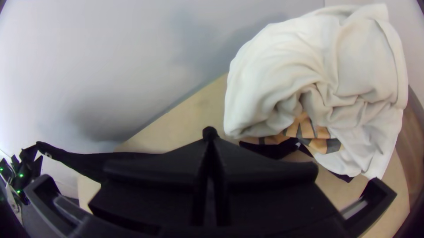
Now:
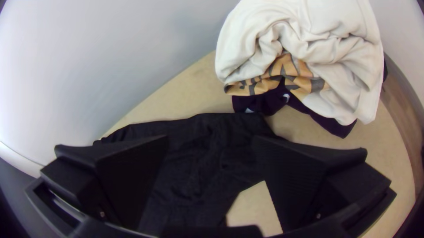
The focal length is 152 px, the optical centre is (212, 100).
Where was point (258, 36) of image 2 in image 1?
[278, 103]
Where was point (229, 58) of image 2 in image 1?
[241, 121]
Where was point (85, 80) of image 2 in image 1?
[83, 107]
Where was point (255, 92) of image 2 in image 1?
[265, 142]
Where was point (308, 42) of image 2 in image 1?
[333, 108]
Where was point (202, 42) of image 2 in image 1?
[205, 66]
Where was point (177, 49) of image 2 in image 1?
[179, 75]
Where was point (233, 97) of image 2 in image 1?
[240, 142]
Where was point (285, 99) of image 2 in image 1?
[296, 147]
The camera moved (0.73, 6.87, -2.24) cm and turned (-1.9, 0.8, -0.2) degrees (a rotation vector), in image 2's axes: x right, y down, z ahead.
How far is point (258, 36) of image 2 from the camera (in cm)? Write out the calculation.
Same point in image 1: (278, 103)
Lens distortion: too large to triangulate
Estimated depth ≈ 15.2 cm
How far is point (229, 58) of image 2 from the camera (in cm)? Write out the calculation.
Same point in image 1: (241, 121)
Lens distortion: small
Corrected for the turn = (241, 121) rotated by (1.9, -0.8, 0.2) degrees = (239, 116)
Parallax in y = 116 - 58 = 58 px
Pixels from centre = 116 - 100 = 16 px
Depth = (focal length × move down - pixels from centre × move ahead) / parallax = (152 × 6.87 - 16 × (-2.24)) / 58 = (1044.24 - (-35.84)) / 58 = 1080.08 / 58 = 18.6 cm
